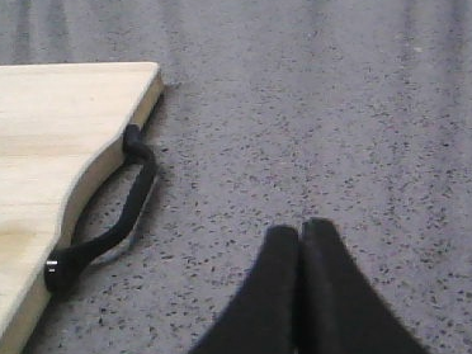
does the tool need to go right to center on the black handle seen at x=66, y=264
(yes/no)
No
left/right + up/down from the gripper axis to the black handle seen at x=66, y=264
Left by 8.7 cm, down by 6.6 cm
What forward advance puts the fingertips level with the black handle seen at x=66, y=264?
~9.6 cm
